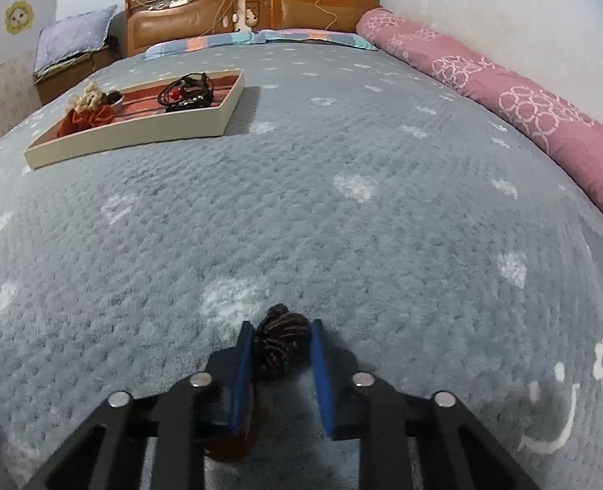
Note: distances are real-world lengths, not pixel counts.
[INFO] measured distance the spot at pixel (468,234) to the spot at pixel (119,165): 33.3 centimeters
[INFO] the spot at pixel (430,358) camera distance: 11.3 centimeters
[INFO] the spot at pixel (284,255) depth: 16.1 centimeters
